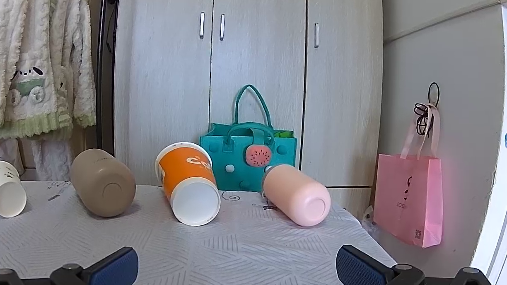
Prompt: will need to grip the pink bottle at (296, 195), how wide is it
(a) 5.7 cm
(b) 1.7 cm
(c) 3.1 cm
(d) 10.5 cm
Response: a

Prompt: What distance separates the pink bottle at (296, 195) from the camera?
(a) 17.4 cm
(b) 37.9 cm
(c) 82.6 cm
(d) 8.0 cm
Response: b

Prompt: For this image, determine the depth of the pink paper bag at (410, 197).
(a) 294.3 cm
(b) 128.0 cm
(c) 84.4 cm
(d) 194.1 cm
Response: c

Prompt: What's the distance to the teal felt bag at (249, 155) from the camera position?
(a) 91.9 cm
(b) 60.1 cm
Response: a

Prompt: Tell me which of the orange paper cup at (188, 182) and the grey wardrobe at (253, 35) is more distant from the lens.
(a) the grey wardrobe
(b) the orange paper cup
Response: a

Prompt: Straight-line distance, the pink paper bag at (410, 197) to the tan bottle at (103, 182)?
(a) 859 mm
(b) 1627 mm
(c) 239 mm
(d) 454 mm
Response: a

